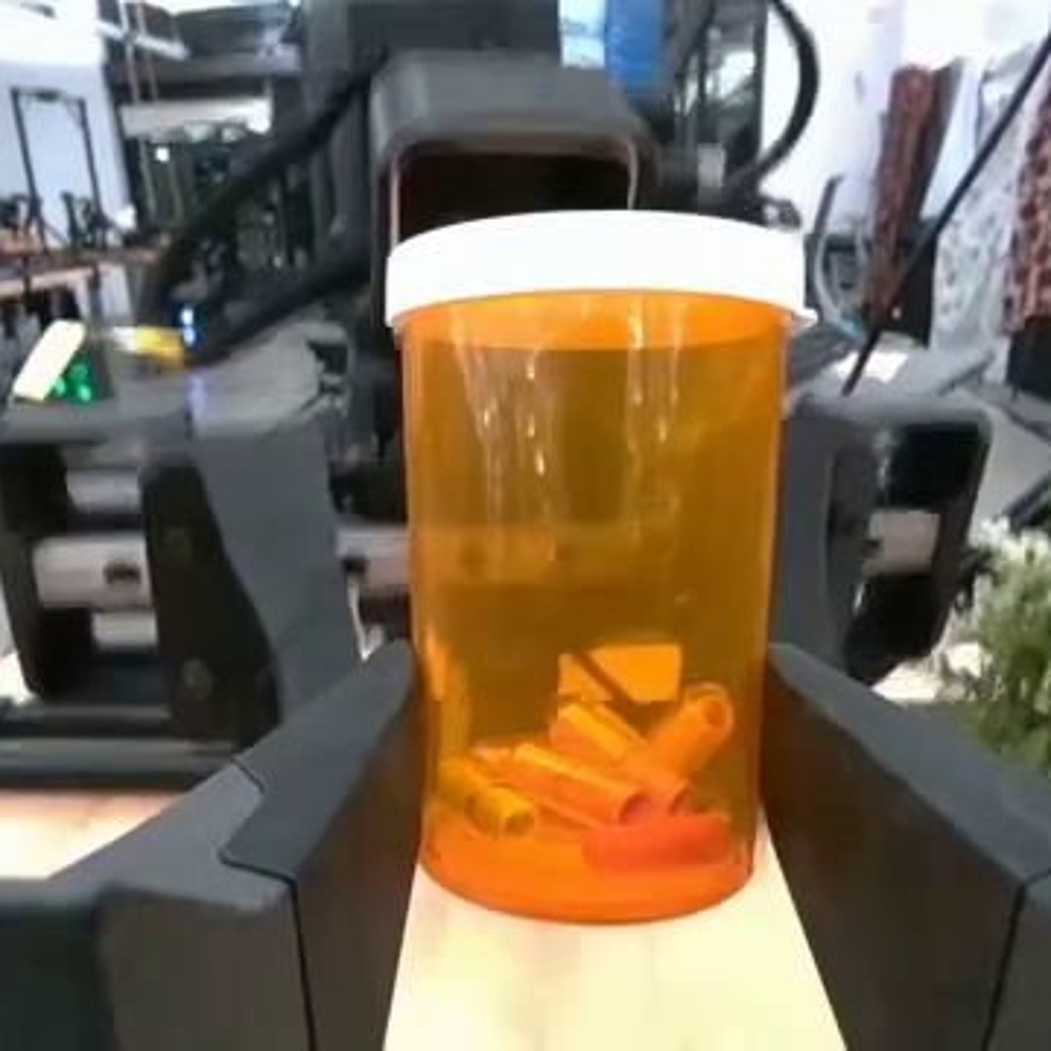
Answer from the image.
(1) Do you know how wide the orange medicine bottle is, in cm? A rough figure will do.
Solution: Approx. 4 cm
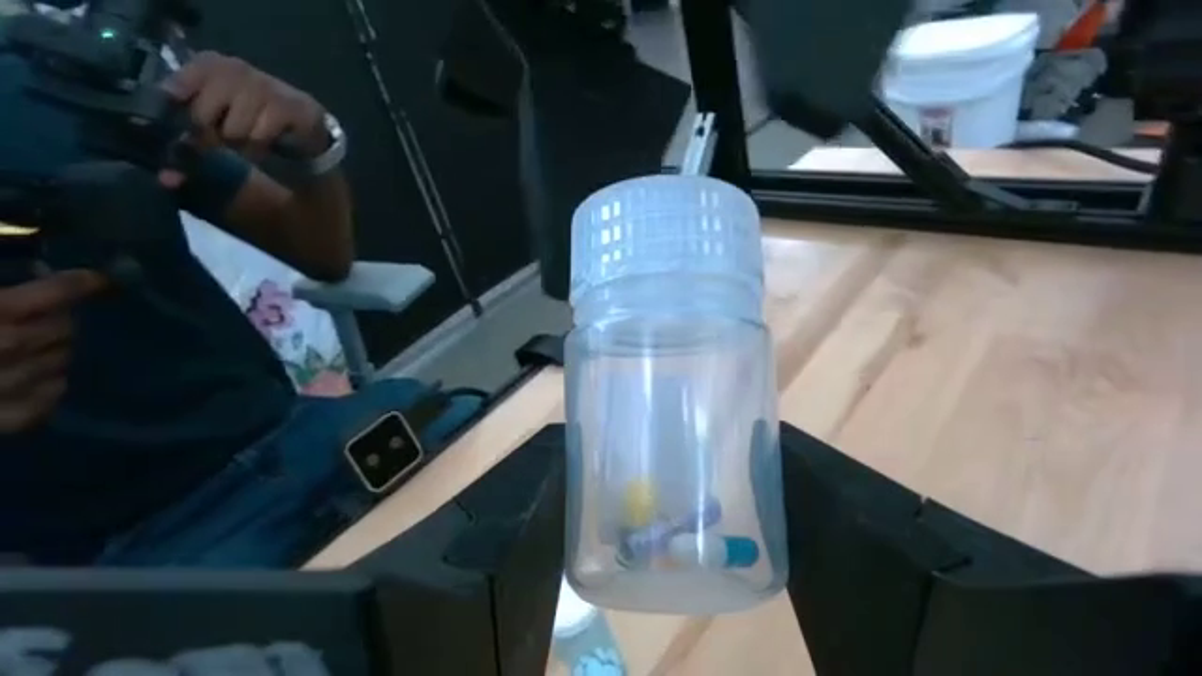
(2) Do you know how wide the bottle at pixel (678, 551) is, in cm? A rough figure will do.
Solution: Approx. 3 cm
